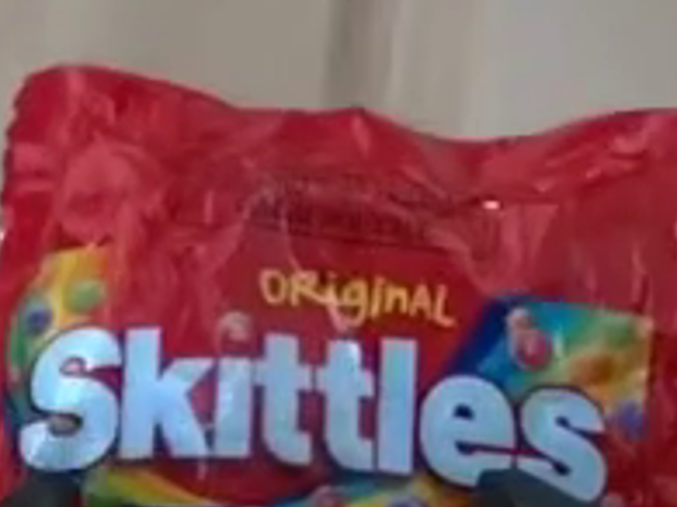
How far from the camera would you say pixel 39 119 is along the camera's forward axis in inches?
4.78

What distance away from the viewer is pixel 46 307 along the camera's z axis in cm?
11.1

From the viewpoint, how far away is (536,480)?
0.106 meters

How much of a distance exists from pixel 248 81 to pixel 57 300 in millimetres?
36

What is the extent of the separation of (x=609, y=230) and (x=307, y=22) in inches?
1.68

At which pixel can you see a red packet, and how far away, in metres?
[362, 401], 0.109 metres

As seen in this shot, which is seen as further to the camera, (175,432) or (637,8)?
(637,8)

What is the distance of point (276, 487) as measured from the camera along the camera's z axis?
0.106 metres

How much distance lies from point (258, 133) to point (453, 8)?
1.14 inches

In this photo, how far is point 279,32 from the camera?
0.436 ft

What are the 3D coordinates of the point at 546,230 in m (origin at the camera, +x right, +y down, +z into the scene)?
(0.020, -0.002, 0.116)

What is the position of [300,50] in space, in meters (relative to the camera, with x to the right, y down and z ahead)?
(-0.005, -0.023, 0.132)

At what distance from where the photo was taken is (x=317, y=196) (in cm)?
11.6

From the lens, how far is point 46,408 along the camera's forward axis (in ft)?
0.353

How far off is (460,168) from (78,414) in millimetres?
47

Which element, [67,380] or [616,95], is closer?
[67,380]

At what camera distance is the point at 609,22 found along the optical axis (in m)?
0.132
